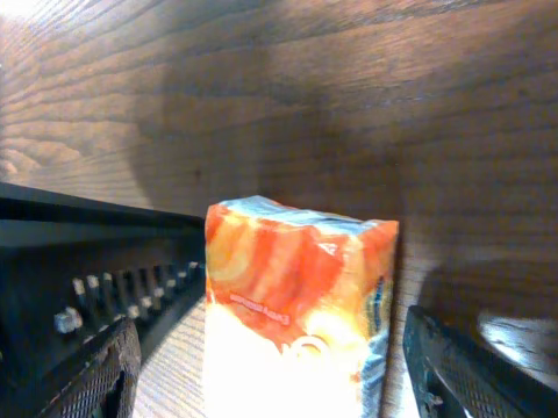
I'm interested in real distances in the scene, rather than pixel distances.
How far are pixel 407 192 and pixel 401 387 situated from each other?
5.4 cm

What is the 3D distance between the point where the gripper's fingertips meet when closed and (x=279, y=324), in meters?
0.007

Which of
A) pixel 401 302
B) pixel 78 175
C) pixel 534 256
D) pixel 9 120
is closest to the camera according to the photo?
pixel 534 256

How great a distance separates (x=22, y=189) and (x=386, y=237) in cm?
11.3

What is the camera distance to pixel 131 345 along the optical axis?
86 millimetres

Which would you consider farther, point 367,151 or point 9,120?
point 9,120

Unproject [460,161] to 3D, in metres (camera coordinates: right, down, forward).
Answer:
(0.043, -0.011, 0.091)

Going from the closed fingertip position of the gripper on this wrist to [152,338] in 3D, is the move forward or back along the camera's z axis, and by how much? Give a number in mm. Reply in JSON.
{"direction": "forward", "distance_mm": 19}

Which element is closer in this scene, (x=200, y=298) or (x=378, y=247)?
(x=378, y=247)

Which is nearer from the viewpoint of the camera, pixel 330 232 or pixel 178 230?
pixel 330 232

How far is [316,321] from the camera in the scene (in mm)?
89

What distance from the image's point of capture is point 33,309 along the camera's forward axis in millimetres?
81

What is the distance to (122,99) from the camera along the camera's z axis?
196 millimetres

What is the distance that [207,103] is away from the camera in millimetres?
150

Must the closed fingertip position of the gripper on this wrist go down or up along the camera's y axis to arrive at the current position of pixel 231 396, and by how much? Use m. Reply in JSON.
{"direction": "down", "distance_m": 0.021}

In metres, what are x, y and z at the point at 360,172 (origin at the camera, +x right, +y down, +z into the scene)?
(0.023, -0.010, 0.108)

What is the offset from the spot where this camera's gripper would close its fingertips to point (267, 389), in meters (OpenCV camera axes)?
(0.002, 0.014, 0.007)

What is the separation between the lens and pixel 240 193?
141 mm

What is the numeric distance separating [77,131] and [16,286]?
19.1cm

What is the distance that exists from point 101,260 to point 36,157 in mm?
261

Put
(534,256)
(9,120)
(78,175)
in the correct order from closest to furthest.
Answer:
(534,256) < (78,175) < (9,120)

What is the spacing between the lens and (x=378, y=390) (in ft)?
0.33

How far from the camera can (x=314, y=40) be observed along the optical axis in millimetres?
115

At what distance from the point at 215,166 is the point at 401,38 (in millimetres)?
82

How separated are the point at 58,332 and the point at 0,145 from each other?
0.39 m

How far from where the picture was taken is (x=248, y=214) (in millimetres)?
100

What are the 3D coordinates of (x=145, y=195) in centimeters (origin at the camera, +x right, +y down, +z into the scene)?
(-6.7, -0.7, 18.7)
